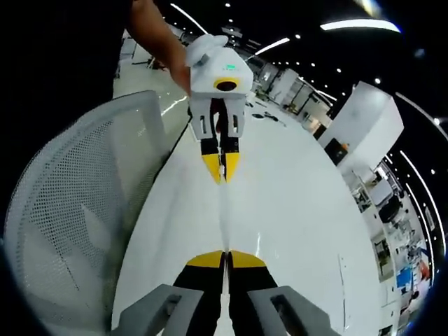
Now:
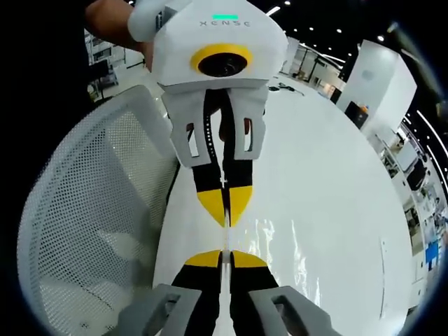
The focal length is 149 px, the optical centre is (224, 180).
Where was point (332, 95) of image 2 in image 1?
[316, 131]
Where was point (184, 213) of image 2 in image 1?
[162, 199]
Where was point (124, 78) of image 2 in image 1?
[127, 73]
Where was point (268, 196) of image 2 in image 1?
[232, 201]
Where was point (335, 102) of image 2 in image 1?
[317, 138]
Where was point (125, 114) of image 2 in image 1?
[133, 111]
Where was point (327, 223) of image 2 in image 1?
[283, 233]
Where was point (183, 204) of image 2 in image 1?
[163, 193]
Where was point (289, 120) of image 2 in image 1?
[265, 145]
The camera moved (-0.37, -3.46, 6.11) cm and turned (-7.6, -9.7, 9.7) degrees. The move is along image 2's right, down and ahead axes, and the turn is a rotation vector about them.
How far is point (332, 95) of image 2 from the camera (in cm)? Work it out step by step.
Same point in image 1: (316, 131)
Lens distortion: too large to triangulate
Depth ≈ 206.1 cm
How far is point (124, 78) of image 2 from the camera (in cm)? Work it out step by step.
Same point in image 1: (127, 73)
Lens distortion: too large to triangulate
Depth ≈ 265.4 cm
